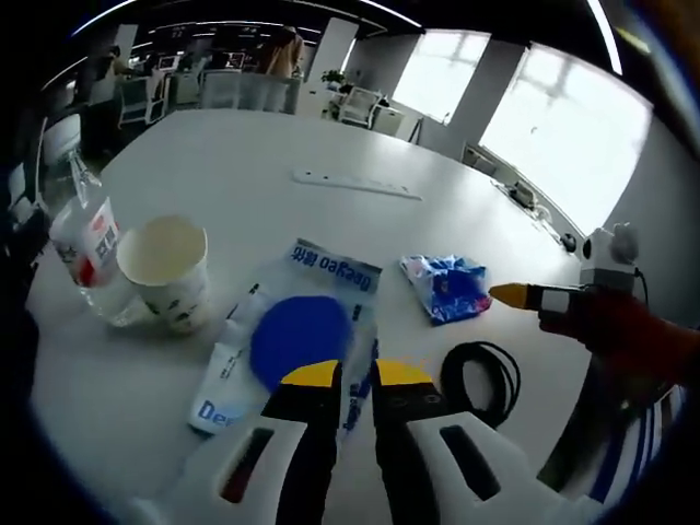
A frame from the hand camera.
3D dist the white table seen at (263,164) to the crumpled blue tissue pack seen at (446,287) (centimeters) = 37.8
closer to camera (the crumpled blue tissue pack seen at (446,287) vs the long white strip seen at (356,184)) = crumpled blue tissue pack
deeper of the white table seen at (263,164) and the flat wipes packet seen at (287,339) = white table
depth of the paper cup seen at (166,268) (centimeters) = 10.3
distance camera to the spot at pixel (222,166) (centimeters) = 33.8
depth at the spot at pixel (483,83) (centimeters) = 196.8
